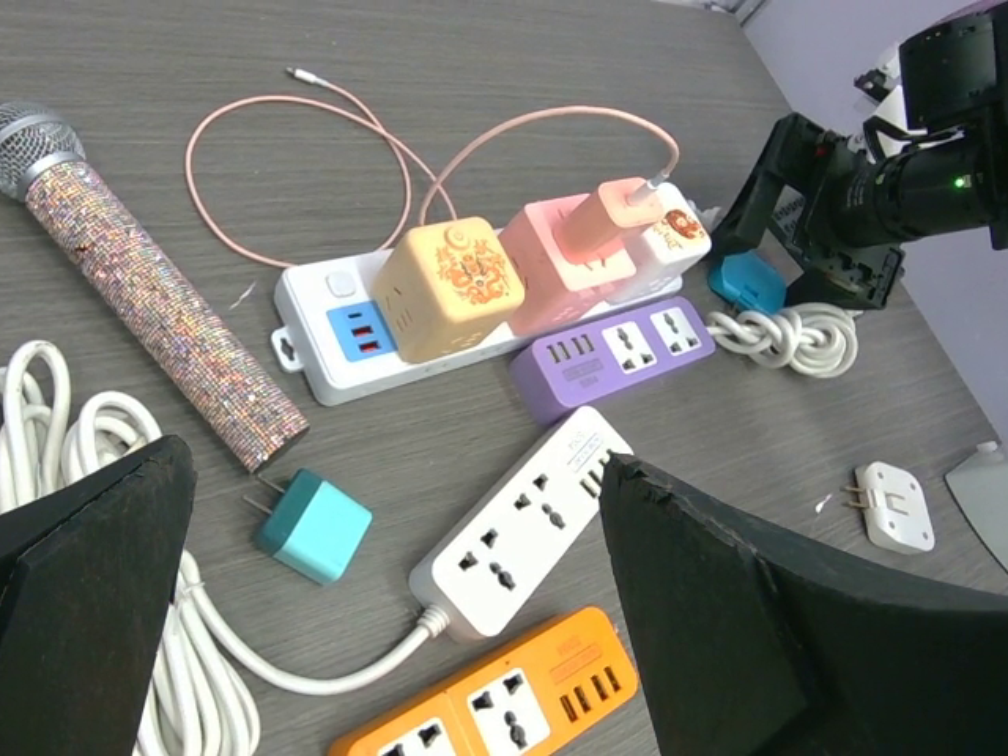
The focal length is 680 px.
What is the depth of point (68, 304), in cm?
35.5
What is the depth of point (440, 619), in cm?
34.3
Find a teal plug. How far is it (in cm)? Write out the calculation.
Location: (311, 534)
Edge pixels: (280, 559), (329, 482)
Apparent span = sqrt((329 - 280)**2 + (559 - 482)**2) = 91 px
True span ~ 4.3 cm
Distance = focal length * true span / apparent span = 680 * 4.3 / 91 = 32.1 cm
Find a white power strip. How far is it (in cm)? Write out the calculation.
Location: (487, 566)
Edge pixels: (490, 490), (560, 558)
Apparent span = sqrt((560 - 490)**2 + (558 - 490)**2) = 98 px
True span ~ 5.2 cm
Distance = focal length * true span / apparent span = 680 * 5.2 / 98 = 36.1 cm
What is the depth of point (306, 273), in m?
0.385
